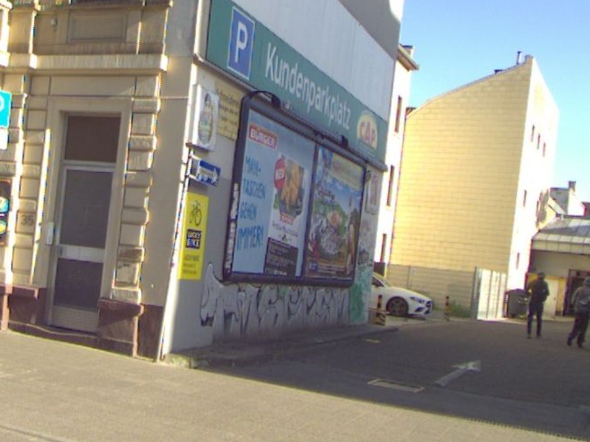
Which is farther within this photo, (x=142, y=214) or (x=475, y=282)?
(x=475, y=282)

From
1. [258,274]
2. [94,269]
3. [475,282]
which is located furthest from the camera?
[475,282]

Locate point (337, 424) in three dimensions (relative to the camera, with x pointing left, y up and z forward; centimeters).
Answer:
(-42, -208, 941)

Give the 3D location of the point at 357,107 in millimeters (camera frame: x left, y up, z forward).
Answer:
(-1288, 2409, 20123)

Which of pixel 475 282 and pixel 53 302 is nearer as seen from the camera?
pixel 53 302

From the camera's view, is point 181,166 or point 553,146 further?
point 553,146

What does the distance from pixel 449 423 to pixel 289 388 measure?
2096 mm

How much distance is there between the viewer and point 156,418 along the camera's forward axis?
331 inches

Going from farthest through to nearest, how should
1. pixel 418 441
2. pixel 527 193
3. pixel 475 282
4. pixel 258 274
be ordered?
1. pixel 527 193
2. pixel 475 282
3. pixel 258 274
4. pixel 418 441

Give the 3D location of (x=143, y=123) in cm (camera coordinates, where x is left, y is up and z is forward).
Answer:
(216, 136, 1231)

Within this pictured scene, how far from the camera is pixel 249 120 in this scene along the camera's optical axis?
14.0 m

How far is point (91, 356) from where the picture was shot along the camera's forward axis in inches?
454

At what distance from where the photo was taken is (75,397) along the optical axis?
876 cm

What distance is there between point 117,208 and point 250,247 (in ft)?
9.80

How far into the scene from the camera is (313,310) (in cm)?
1852

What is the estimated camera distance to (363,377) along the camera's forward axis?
1357cm

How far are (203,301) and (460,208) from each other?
34.7 m

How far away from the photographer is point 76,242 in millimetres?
12799

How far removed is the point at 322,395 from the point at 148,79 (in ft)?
16.0

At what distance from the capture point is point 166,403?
362 inches

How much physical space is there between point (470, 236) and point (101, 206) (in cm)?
3536

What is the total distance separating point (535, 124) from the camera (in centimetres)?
4830

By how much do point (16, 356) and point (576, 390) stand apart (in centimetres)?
903
